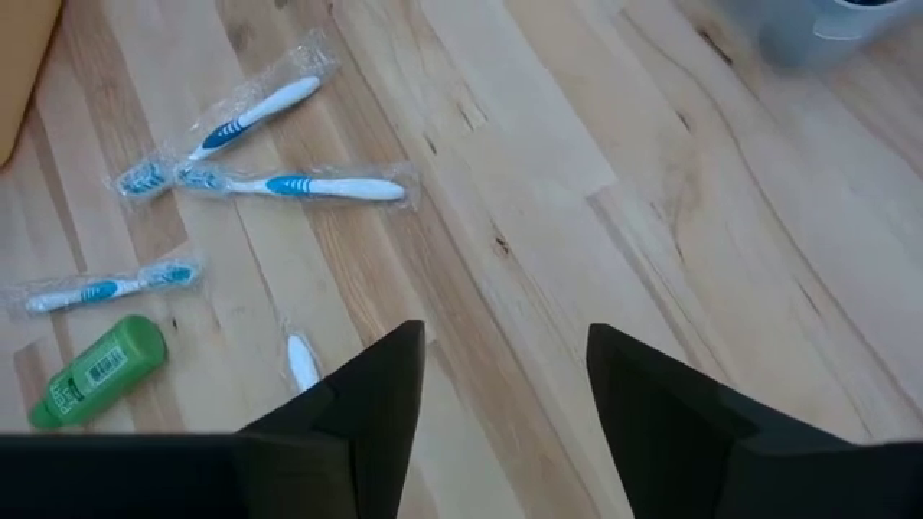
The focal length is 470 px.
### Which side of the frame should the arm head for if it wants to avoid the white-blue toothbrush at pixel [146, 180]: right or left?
Right

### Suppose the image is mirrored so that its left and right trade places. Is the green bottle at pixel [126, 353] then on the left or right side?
Right

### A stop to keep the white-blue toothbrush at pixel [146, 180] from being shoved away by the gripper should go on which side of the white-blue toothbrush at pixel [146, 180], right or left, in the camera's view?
Left

